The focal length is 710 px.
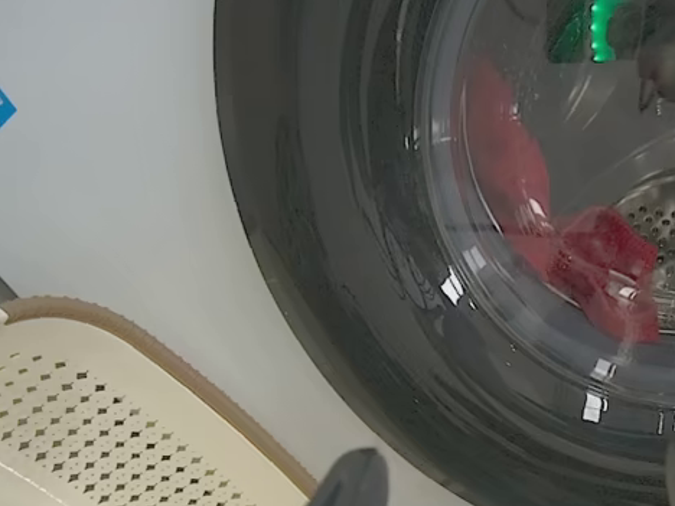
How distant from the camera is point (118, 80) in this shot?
1.398 feet

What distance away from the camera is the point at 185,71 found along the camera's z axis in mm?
409

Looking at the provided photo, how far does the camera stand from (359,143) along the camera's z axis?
1.195 feet

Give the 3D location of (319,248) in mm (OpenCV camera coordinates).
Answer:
(-8, -1, 384)

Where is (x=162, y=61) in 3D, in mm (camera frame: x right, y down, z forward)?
(-85, -96, 411)

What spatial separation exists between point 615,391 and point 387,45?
0.735 ft

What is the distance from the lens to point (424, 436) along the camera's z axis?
393mm

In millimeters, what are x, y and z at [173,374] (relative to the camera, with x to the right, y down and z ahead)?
(-91, 71, 444)

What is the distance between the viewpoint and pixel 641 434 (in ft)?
1.199

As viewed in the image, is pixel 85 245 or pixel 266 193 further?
pixel 85 245

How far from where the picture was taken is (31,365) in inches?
17.23

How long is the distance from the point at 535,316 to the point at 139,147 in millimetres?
238

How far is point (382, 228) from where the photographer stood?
37.5 cm

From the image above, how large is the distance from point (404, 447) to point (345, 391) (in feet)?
0.154

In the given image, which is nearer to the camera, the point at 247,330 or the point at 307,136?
the point at 307,136

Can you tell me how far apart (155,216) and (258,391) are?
12.2cm

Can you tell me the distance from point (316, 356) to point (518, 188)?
0.502 feet

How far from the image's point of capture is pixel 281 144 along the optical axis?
371mm

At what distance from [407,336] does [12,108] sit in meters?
0.254

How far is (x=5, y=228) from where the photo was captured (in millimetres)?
502
